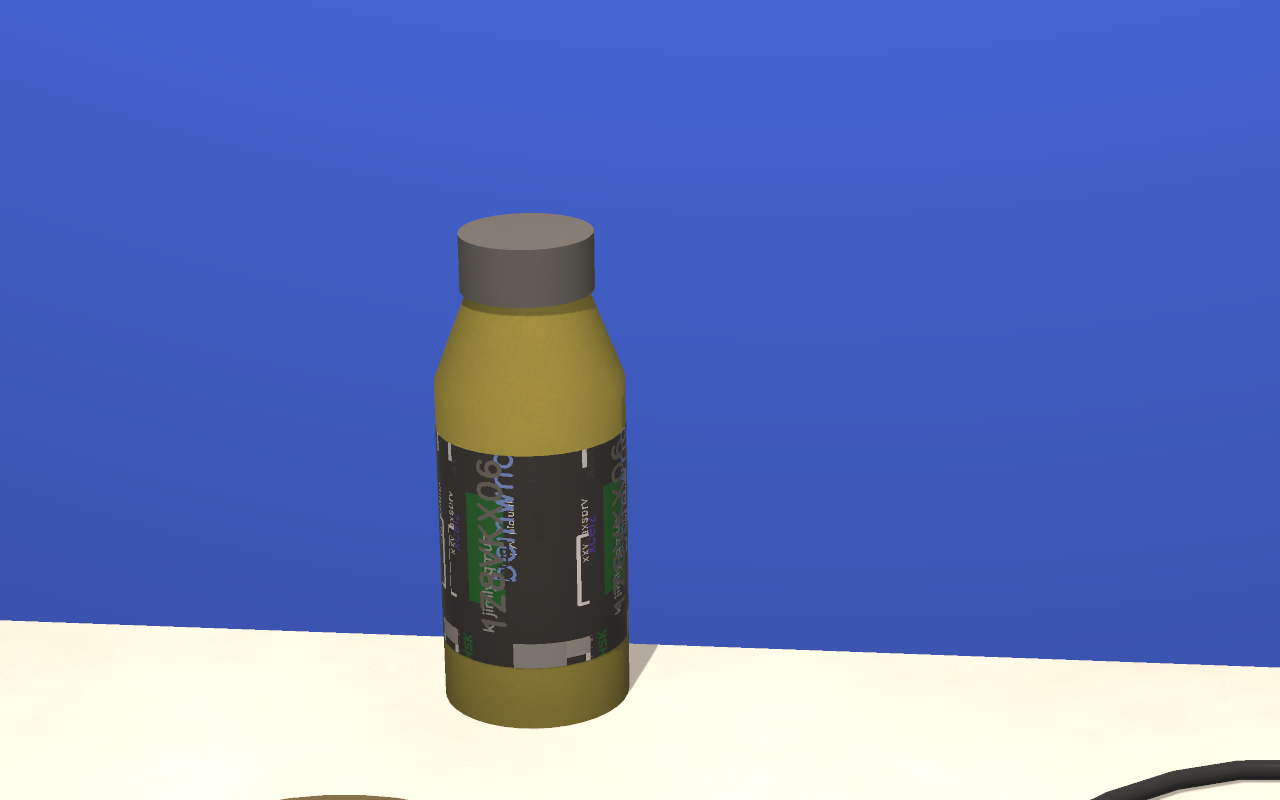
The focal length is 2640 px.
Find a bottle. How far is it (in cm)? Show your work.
Position in the image: (532, 481)
Edges: (525, 213), (538, 728)
Apparent size = sqrt((538 - 525)^2 + (728 - 213)^2) = 515 px
Real size: about 11.6 cm
Distance = focal length * real size / apparent size = 2640 * 11.6 / 515 = 59.5 cm
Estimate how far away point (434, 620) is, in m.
0.93
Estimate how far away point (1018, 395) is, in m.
0.88
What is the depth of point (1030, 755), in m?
0.58
